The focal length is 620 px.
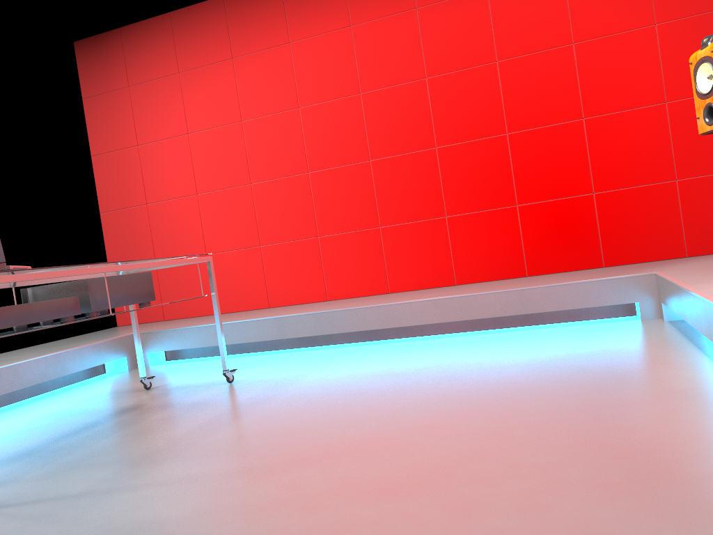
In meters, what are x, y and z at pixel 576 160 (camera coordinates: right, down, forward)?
(1.47, -0.72, 4.13)

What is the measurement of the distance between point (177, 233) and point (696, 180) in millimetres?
3859

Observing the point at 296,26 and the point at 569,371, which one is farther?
the point at 296,26

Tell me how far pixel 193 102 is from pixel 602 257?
3358 millimetres

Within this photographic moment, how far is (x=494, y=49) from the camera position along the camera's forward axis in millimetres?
4254

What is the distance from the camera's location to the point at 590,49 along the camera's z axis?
4062 mm

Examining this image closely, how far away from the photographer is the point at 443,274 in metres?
4.47

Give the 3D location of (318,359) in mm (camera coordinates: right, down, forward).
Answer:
(-221, 538, 3601)

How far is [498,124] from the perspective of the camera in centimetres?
428

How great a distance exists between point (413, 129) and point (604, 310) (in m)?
1.85

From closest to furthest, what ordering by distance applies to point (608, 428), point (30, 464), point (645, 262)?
1. point (608, 428)
2. point (30, 464)
3. point (645, 262)

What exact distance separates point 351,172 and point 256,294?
4.08 ft

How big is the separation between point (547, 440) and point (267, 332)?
2.62m

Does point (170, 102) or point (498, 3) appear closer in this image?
point (498, 3)

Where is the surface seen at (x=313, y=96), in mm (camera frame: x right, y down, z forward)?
(-325, -1299, 4692)

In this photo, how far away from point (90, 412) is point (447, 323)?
2090 mm

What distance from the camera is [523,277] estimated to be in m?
4.29

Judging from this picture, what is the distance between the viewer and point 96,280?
104 inches

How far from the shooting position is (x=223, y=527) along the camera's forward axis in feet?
4.65

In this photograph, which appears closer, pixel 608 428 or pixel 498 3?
pixel 608 428

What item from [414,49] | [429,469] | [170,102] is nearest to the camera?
[429,469]

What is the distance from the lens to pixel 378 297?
4367mm

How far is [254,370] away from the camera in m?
3.54
